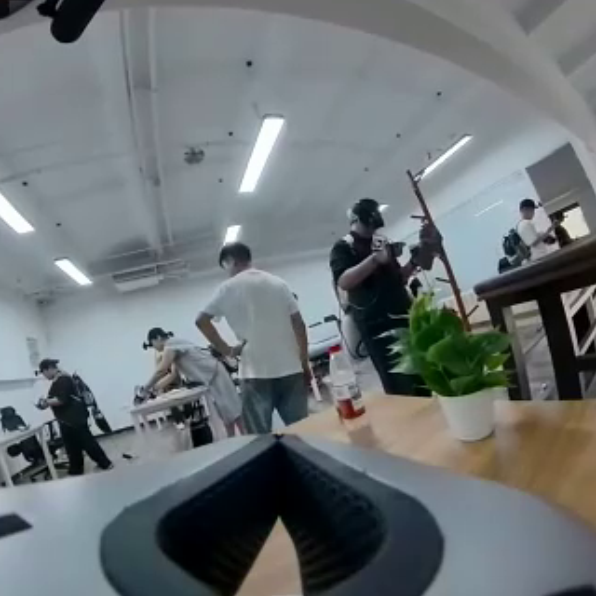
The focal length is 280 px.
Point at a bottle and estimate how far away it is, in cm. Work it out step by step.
Position in the image: (349, 399)
Edge pixels: (333, 347), (353, 417)
Size in the image = sqrt((353 - 333)**2 + (417 - 347)**2) = 73 px
Actual size ~ 18.6 cm
Distance from the camera = focal length * actual size / size in the image = 280 * 18.6 / 73 = 71.3 cm
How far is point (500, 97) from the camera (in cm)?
351.0
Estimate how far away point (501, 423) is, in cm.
43.2
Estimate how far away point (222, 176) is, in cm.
439.0
